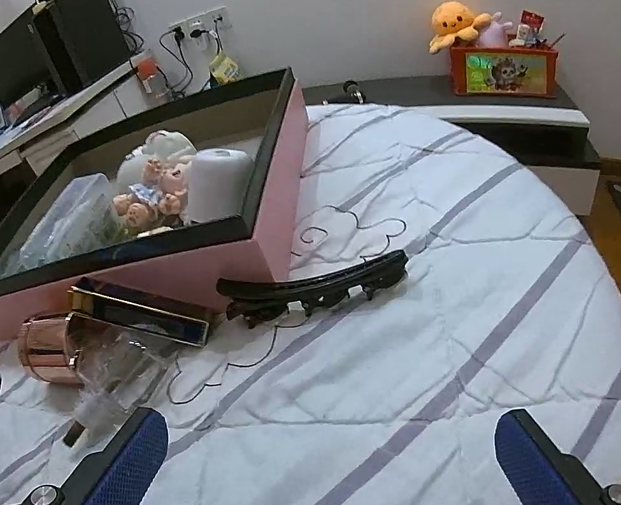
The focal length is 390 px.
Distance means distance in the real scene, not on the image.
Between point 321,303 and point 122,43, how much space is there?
4.983 feet

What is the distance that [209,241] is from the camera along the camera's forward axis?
180 mm

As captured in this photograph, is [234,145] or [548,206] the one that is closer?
[548,206]

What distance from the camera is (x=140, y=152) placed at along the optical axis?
30.9 cm

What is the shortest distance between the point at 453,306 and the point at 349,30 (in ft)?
4.194

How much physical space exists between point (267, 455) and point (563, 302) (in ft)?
0.498

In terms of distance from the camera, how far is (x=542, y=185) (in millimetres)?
231

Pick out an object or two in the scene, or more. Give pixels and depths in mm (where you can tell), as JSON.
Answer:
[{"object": "black hair clip", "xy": [318, 285], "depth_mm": 186}, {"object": "clear bottle", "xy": [114, 375]}, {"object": "rose-gold tin", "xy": [47, 352], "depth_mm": 179}]

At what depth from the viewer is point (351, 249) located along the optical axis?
219 millimetres

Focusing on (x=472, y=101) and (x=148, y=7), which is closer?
(x=472, y=101)

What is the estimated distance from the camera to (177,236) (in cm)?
17.9

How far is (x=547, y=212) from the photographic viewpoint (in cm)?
20.6

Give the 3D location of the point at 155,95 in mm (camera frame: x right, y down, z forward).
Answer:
(-590, -612, 1345)

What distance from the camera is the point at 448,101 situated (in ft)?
3.428

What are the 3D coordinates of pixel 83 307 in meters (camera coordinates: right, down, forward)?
(-0.123, 0.026, 0.185)

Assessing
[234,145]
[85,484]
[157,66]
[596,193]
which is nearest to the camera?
[85,484]

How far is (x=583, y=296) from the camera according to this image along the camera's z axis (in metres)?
0.157

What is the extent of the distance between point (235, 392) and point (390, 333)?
3.00 inches
